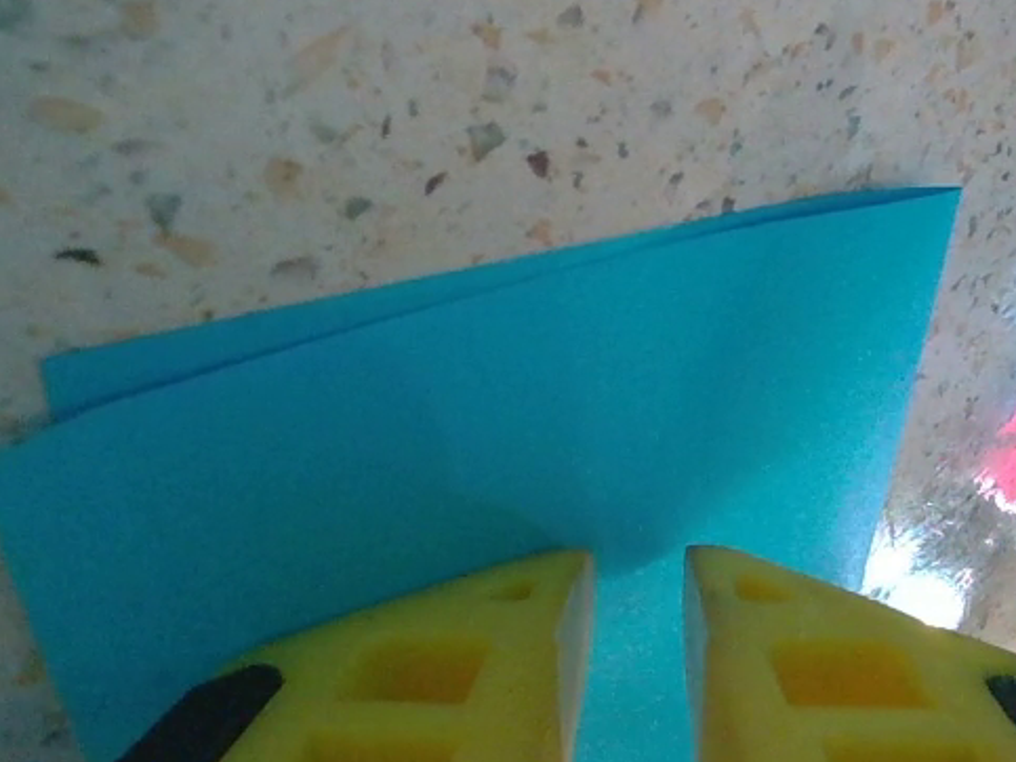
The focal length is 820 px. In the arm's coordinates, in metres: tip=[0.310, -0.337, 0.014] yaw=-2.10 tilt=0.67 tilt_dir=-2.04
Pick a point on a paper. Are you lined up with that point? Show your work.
Paper: pixel (577, 394)
Where the gripper would land if it went straight down: (616, 576)
Error right in the picture ≈ -0.005 m
Error up in the picture ≈ 0.026 m
Picture right, in the arm's axes = (cos(yaw), sin(yaw)) = (cos(-2.10), sin(-2.10)) = (-0.505, -0.863)
Picture up, in the arm's axes = (-sin(yaw), cos(yaw)) = (0.863, -0.505)
Move = error right × picture right + error up × picture up = -0.005 × (-0.505, -0.863) + 0.026 × (0.863, -0.505) = (0.025, -0.009) m
Target = tip + move = (0.310, -0.337) + (0.025, -0.009) = (0.335, -0.346) m
Length of the move = √(0.025² + (-0.009)²) = 0.027 m
Lined up (within 0.02 m)? 0.027 ≥ 0.02, so no
